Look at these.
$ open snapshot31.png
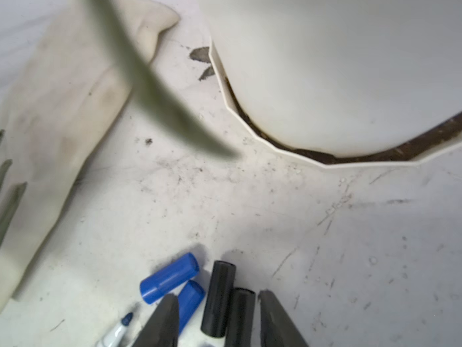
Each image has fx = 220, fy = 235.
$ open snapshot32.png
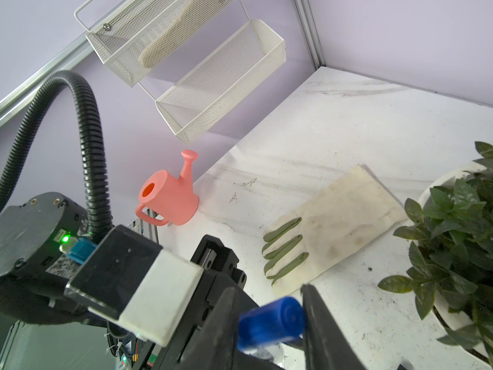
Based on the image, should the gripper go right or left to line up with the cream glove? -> right
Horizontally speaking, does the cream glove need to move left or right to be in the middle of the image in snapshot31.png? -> right
